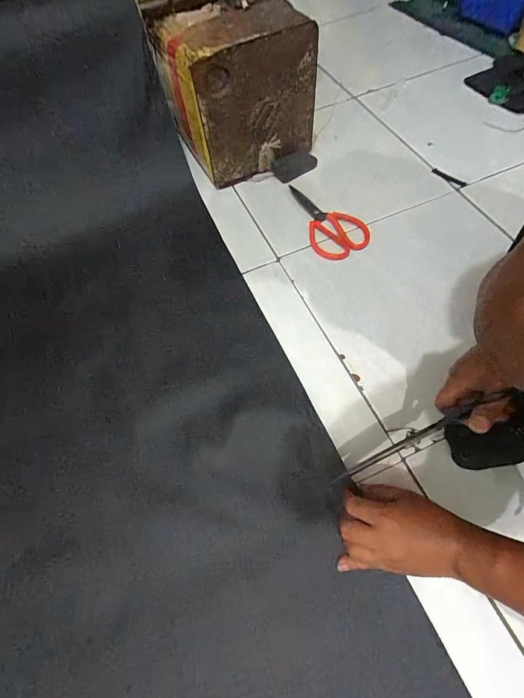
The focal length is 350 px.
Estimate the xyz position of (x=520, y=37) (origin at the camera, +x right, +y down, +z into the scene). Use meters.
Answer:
(0.643, -0.774, 0.885)

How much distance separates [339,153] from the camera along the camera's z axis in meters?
0.791

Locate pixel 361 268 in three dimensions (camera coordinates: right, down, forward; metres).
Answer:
(0.180, -0.144, 0.633)

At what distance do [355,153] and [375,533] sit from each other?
768 mm

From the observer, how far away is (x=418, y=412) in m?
0.503

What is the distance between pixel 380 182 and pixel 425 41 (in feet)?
2.049

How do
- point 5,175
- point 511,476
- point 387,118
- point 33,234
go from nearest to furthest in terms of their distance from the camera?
1. point 511,476
2. point 33,234
3. point 5,175
4. point 387,118

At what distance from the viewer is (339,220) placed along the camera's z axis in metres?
0.691

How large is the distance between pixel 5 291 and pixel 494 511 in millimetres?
847

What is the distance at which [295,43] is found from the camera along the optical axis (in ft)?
2.003

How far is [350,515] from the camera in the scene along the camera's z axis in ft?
1.288

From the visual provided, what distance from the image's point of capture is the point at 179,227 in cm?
65.3

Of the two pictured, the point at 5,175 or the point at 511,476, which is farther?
the point at 5,175

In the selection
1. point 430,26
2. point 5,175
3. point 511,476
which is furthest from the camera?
point 430,26

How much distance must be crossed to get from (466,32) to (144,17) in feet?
3.075

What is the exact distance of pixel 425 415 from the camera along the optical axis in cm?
49.8

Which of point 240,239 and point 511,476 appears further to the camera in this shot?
point 240,239

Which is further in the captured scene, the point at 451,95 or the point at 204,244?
the point at 451,95

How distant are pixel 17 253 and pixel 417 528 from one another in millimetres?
739

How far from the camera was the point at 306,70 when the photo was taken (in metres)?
0.655

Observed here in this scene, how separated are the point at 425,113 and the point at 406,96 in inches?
3.17

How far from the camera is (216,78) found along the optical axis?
0.606m

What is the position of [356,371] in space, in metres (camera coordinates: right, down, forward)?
(0.146, 0.035, 0.539)
